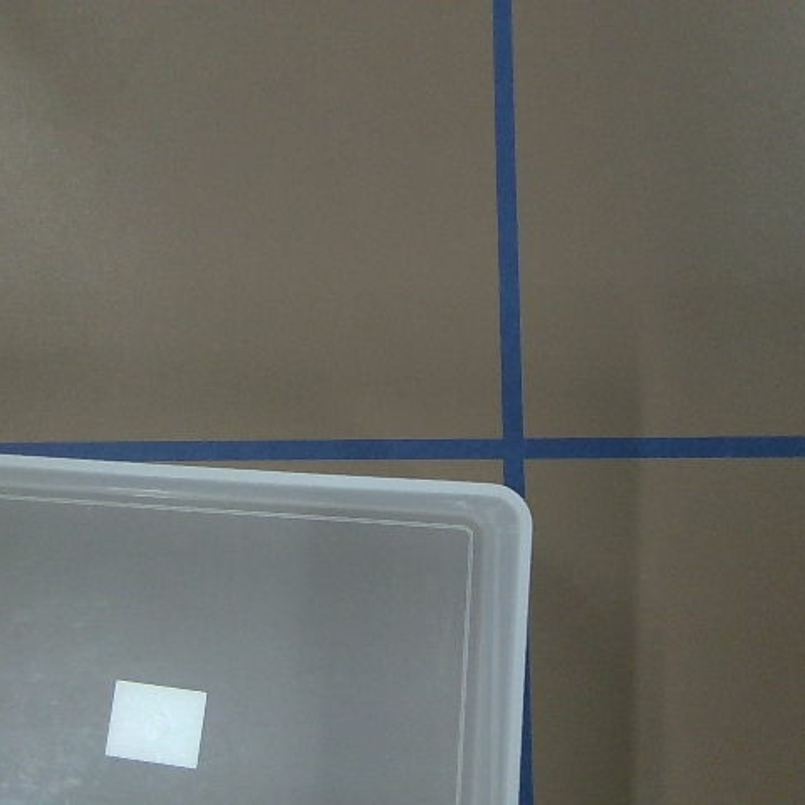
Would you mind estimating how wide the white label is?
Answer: 44 mm
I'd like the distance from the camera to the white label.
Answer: 374 mm or so.
